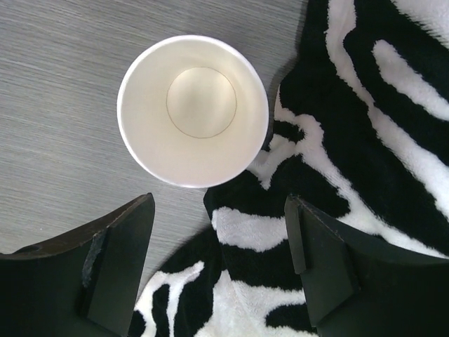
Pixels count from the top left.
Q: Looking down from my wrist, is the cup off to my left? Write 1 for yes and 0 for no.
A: 1
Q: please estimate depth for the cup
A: ~24.3 centimeters
